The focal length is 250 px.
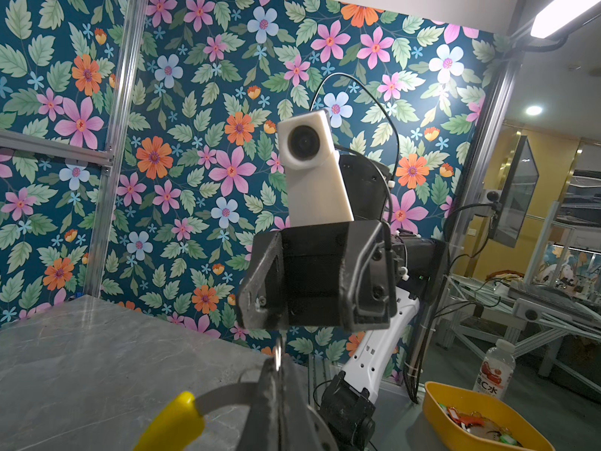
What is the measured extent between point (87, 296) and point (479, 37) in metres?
1.290

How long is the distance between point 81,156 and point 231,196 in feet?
1.311

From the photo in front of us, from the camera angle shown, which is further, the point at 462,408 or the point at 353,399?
the point at 462,408

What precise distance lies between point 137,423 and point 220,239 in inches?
17.73

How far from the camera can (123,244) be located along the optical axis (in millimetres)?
770

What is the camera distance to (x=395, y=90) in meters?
0.715

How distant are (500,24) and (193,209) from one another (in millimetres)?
1057

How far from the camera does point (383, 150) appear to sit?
729 mm

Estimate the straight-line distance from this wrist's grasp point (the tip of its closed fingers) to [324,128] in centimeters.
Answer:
14.2

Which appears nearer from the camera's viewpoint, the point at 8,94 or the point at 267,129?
the point at 8,94

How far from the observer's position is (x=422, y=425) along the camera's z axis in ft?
2.071

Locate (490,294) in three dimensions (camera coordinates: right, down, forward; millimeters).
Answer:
(529, 182, 755)

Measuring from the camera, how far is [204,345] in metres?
0.668

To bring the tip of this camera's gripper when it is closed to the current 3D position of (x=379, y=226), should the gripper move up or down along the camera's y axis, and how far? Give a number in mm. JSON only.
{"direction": "up", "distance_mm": 51}

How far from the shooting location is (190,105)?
28.75 inches

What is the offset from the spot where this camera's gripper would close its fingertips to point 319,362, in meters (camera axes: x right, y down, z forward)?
(0.060, 0.330, 0.658)

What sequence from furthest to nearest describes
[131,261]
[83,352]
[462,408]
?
[131,261] → [462,408] → [83,352]

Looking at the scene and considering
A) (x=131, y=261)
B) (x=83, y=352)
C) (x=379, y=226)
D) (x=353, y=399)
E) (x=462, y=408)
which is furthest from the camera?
(x=131, y=261)

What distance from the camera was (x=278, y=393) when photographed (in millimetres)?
74

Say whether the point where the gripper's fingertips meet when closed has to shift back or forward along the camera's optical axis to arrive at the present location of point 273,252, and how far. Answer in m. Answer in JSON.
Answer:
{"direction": "forward", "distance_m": 0.089}

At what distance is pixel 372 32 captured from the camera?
70.2 cm

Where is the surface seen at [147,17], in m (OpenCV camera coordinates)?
(-0.455, -0.575, 0.713)

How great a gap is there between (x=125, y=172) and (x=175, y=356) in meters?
0.543

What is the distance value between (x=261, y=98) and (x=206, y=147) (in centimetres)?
21.3

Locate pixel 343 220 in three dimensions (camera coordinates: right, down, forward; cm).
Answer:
(3.1, -0.3, 19.3)

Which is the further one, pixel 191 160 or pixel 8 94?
pixel 191 160

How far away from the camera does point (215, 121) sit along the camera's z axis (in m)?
0.732
